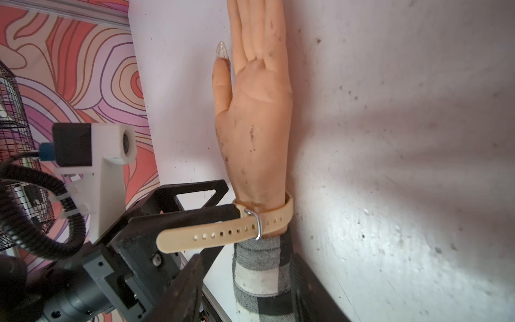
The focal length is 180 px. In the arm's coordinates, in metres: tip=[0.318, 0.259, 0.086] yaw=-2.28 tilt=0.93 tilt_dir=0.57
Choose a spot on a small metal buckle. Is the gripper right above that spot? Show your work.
Small metal buckle: at (247, 211)
Where the gripper would land: (325, 217)
Error right in the image ≈ -0.038 m
Error up in the image ≈ 0.003 m
Image right, in the arm's axes = (cos(yaw), sin(yaw)) = (cos(-2.28), sin(-2.28)) = (-0.651, -0.759)
Image up, in the arm's axes = (-sin(yaw), cos(yaw)) = (0.759, -0.651)
Move = error right * image right + error up * image up = -0.038 * (-0.651, -0.759) + 0.003 * (0.759, -0.651) = (0.027, 0.027) m
Goal = tip + move = (0.318, 0.259) + (0.027, 0.027) = (0.345, 0.286) m
Distance to move = sqrt(0.027^2 + 0.027^2) = 0.038 m
Lined up (within 0.02 m)? 0.038 >= 0.02, so no
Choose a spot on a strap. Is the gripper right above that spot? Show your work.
Strap: at (217, 234)
Where the gripper would land: (325, 217)
Error right in the image ≈ -0.034 m
Error up in the image ≈ -0.002 m
Image right, in the arm's axes = (cos(yaw), sin(yaw)) = (cos(-2.28), sin(-2.28)) = (-0.651, -0.759)
Image up, in the arm's axes = (-sin(yaw), cos(yaw)) = (0.759, -0.651)
Move = error right * image right + error up * image up = -0.034 * (-0.651, -0.759) + (-0.002) * (0.759, -0.651) = (0.021, 0.027) m
Goal = tip + move = (0.318, 0.259) + (0.021, 0.027) = (0.339, 0.286) m
Distance to move = sqrt(0.021^2 + 0.027^2) = 0.034 m
Lined up (within 0.02 m)? 0.034 >= 0.02, so no
